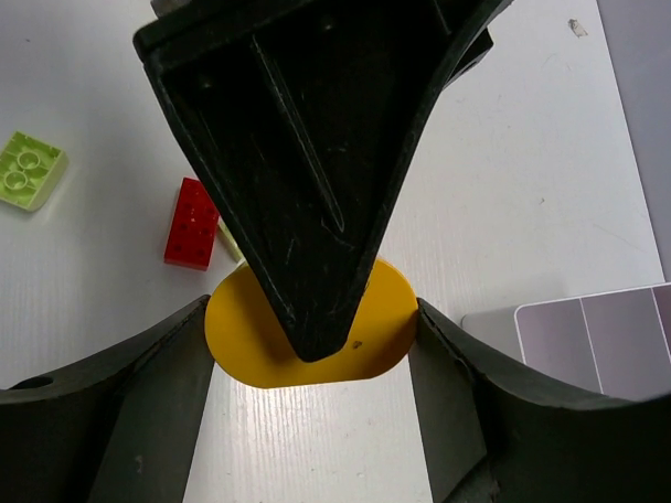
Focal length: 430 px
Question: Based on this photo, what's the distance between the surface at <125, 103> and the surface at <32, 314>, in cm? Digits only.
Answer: 17.2

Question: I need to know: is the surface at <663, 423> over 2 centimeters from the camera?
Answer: Yes.

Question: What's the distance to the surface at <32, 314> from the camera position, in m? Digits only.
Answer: 0.283

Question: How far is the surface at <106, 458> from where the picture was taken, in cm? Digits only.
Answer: 7.2

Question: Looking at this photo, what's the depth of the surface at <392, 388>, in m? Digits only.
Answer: 0.359

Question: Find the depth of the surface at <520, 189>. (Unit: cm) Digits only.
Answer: 46.3

